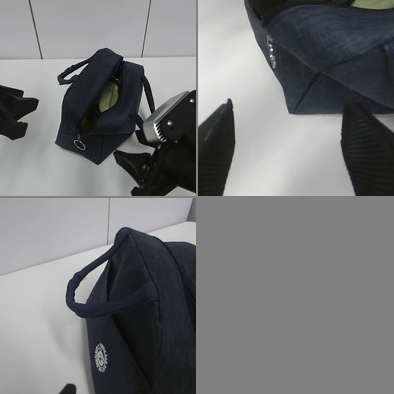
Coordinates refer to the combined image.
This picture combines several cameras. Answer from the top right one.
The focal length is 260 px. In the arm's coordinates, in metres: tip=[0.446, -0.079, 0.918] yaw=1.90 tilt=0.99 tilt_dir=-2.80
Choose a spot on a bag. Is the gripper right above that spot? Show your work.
Bag: pixel (358, 49)
Going straight down, the gripper lands at: (289, 178)
Offset right in the picture ≈ 0.038 m
Offset up in the picture ≈ 0.038 m
Picture right, in the arm's axes = (cos(yaw), sin(yaw)) = (cos(1.90), sin(1.90)) = (-0.323, 0.946)
Picture up, in the arm's axes = (-sin(yaw), cos(yaw)) = (-0.946, -0.323)
Move = offset right × picture right + offset up × picture up = 0.038 × (-0.323, 0.946) + 0.038 × (-0.946, -0.323) = (-0.048, 0.024) m
New position = tip + move = (0.446, -0.079) + (-0.048, 0.024) = (0.398, -0.055) m
Length of the move = √((-0.048)² + 0.024²) = 0.054 m
Lined up (within 0.02 m)? 0.054 ≥ 0.02, so no
